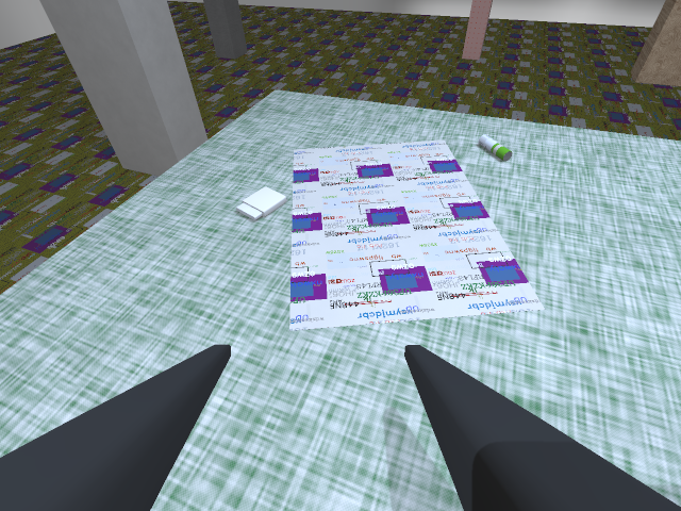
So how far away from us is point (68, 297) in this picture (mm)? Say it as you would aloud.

Three hundred twenty-nine millimetres

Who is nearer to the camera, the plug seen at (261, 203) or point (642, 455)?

Point (642, 455)

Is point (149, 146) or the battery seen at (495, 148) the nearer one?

The battery seen at (495, 148)

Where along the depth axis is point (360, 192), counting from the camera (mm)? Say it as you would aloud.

Four hundred thirty-two millimetres

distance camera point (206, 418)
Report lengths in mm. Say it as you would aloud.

Two hundred forty-eight millimetres

